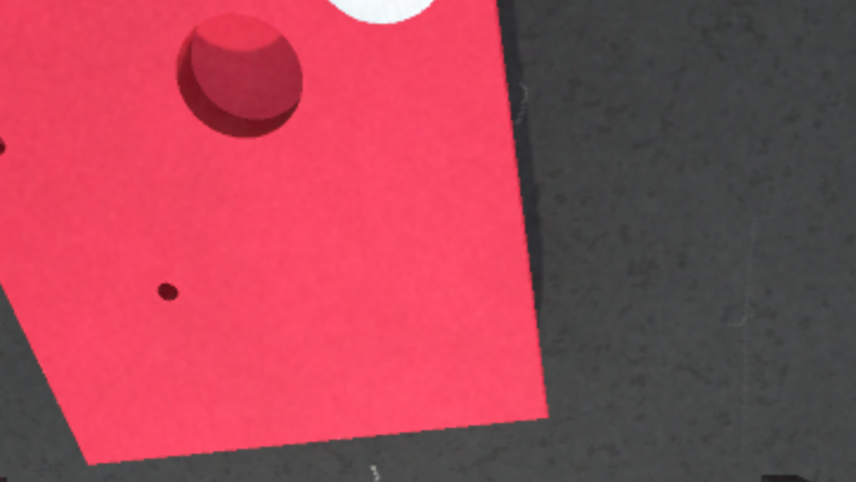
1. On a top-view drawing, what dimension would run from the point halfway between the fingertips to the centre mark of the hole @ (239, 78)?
2 inches
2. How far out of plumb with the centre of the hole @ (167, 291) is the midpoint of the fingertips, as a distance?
2 inches
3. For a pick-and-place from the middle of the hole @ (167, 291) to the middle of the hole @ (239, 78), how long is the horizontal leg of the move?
2 inches
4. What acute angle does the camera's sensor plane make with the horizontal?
29°
